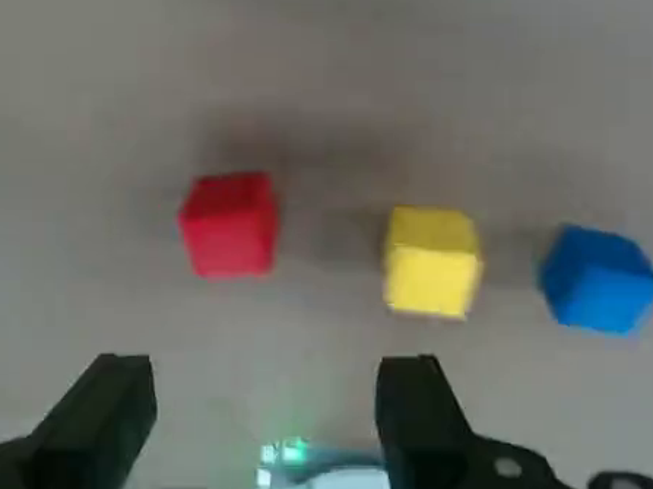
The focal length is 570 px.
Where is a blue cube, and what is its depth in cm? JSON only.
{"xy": [599, 279], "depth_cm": 34.3}
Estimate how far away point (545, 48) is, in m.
0.322
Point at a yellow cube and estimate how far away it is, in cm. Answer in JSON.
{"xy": [430, 260], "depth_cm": 34.2}
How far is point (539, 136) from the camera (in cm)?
35.0
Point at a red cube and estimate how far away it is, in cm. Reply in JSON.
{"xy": [230, 224], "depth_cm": 33.6}
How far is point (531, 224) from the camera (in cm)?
38.5
